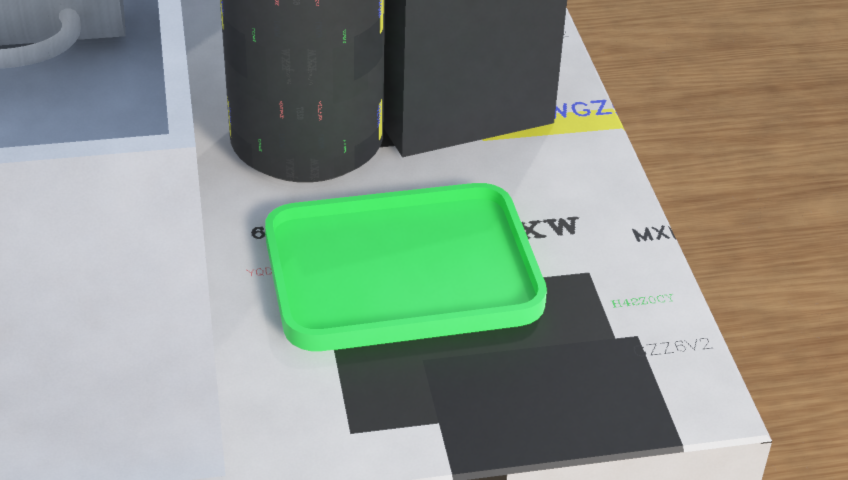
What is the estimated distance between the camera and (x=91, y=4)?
804 mm

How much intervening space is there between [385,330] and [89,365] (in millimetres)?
154

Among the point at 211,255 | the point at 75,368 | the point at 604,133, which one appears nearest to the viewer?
the point at 75,368

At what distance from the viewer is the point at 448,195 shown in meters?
0.74

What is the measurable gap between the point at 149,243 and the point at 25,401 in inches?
3.55

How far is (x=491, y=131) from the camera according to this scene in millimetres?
788

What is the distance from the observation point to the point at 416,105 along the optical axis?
757mm

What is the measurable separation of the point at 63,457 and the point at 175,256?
4.42 inches

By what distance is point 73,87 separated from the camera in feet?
2.66

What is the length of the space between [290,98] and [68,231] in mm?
220

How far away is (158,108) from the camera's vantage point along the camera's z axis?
0.80 m

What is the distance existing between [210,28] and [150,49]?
4.1 cm

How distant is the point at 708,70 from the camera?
2.39 m

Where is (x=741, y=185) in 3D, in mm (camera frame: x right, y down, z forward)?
(462, -79, 2170)

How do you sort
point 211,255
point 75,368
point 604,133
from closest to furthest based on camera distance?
point 75,368, point 211,255, point 604,133

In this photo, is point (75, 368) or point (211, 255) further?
point (211, 255)

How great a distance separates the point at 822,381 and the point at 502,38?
49.13 inches

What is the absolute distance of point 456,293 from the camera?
2.280ft

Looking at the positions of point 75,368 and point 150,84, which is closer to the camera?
point 75,368

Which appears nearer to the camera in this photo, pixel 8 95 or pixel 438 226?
pixel 438 226

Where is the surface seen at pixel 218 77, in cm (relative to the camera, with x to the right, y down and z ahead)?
(-11.4, -9.0, 82.6)

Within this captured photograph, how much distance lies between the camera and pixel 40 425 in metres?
0.57

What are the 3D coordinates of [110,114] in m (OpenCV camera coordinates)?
(-0.167, -0.067, 0.793)
